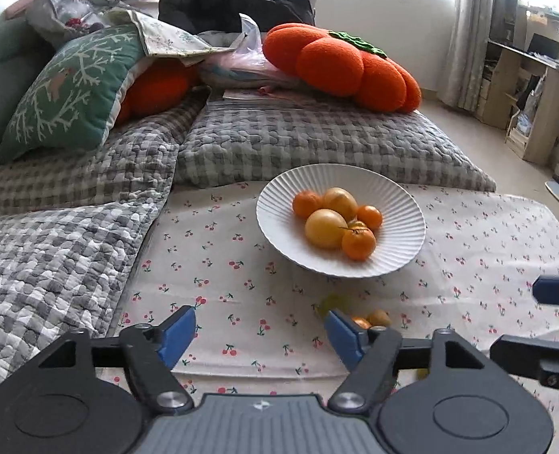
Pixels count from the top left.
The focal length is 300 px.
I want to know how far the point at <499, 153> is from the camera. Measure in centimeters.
151.3 centimeters

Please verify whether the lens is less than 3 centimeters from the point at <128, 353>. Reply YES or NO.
NO

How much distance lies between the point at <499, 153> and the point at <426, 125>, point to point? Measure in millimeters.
1527 millimeters

